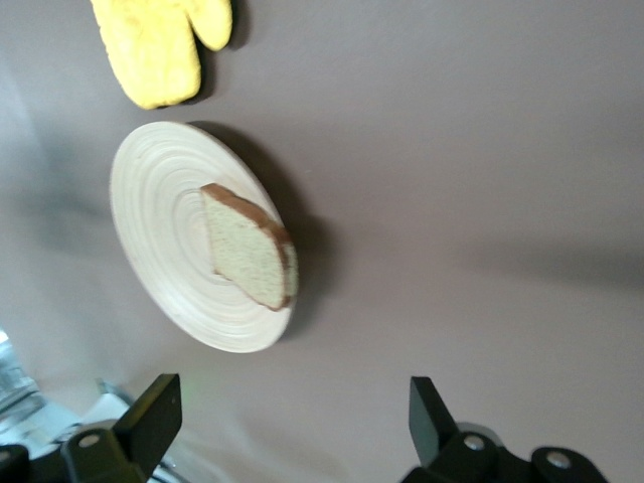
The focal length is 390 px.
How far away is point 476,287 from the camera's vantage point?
13.55 inches

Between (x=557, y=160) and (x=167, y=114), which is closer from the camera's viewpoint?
(x=557, y=160)

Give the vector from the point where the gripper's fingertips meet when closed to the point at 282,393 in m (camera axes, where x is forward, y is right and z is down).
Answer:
(0.390, -0.050, 0.155)

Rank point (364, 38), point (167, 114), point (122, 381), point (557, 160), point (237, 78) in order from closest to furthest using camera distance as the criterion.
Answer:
point (557, 160) < point (364, 38) < point (237, 78) < point (167, 114) < point (122, 381)

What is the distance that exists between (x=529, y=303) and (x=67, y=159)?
66.1 cm

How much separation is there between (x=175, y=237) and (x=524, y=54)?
0.42m

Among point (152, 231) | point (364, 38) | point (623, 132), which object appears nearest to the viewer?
point (623, 132)

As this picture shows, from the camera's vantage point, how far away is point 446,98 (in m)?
0.30

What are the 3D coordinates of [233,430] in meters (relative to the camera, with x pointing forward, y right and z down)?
(0.668, -0.156, 0.323)

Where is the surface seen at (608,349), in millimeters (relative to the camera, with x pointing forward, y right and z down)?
(308, 227, 85)

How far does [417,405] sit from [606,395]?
28.7 cm

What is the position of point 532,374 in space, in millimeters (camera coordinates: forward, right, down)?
(349, 188, 119)

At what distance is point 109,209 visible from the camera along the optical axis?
597mm

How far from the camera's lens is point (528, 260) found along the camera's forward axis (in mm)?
313

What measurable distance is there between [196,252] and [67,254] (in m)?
0.40

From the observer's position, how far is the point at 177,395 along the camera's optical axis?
147 mm

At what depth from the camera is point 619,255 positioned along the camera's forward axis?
0.28m

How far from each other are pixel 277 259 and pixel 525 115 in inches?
9.39

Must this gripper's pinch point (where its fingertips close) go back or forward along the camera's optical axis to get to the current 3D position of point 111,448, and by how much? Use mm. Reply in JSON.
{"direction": "back", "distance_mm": 61}

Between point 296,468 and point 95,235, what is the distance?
504 mm

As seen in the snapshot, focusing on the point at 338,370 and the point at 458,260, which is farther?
the point at 338,370

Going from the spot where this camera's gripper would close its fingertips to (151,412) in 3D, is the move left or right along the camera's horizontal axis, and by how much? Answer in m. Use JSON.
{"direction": "left", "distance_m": 0.045}

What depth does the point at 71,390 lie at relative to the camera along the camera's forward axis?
3.400 ft

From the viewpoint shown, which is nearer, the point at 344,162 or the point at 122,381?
the point at 344,162

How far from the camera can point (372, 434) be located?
1.604 feet

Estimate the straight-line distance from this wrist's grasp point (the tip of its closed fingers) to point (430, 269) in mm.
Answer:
227

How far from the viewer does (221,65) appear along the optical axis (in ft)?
1.28
